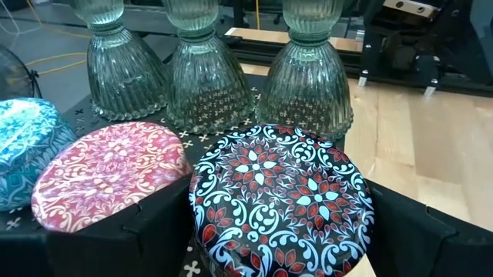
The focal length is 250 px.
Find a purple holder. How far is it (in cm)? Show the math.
Pixel: (281, 201)
Edges: (189, 200), (372, 200)
Size in the image = 372 − 189 = 183 px
Real size ≈ 6.1 cm
Distance from the camera = focal length × real size ÷ size in the image = 250 × 6.1 ÷ 183 = 8.3 cm
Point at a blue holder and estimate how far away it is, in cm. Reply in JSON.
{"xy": [22, 146], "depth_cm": 12.0}
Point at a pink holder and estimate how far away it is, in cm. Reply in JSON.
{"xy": [108, 173], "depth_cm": 10.6}
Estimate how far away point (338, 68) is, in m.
0.151
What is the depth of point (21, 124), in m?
0.129
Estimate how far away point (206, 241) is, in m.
0.074
